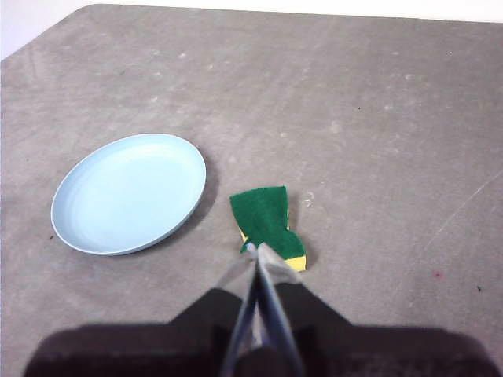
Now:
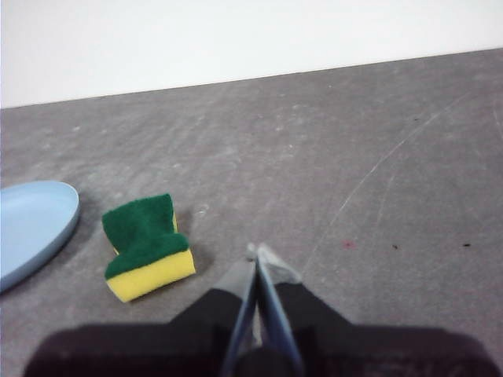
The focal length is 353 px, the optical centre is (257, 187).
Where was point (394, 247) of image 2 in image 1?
[479, 288]
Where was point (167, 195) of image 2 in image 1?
[283, 186]
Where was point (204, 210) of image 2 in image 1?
[310, 200]
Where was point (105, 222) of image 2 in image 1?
[233, 204]
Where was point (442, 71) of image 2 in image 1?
out of view
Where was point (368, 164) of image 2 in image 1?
[474, 183]
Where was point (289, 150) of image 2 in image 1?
[396, 142]
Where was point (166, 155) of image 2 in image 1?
[272, 118]
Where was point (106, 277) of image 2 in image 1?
hidden
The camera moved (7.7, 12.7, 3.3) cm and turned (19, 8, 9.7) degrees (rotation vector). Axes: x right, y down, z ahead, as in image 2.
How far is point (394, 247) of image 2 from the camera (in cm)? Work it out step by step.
In image 1: (479, 288)
Lens distortion: small
Without the rotation = (479, 288) rotated by (-19, -8, -9.7) degrees = (465, 377)
Shift in y = 377 - 247 = 130 px
Pixels from centre = 377 - 187 = 190 px
Depth = (focal length * move down - pixels from centre * move ahead) / shift = (353 * 12.7 - 190 * 3.3) / 130 = (4483.1 - 627) / 130 = 3856.1 / 130 = 29.7 cm
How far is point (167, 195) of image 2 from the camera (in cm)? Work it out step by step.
In image 1: (283, 186)
Lens distortion: small
Without the rotation = (283, 186) rotated by (-19, -8, -9.7) degrees = (243, 307)
Shift in y = 307 - 195 = 112 px
Pixels from centre = 307 - 187 = 120 px
Depth = (focal length * move down - pixels from centre * move ahead) / shift = (353 * 12.7 - 120 * 3.3) / 112 = (4483.1 - 396) / 112 = 4087.1 / 112 = 36.5 cm
